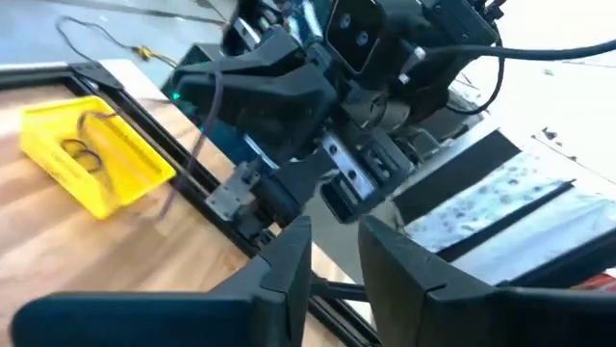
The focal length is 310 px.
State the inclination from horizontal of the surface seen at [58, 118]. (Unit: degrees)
79
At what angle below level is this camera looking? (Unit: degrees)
24
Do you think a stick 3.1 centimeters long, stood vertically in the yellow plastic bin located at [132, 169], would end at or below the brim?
yes
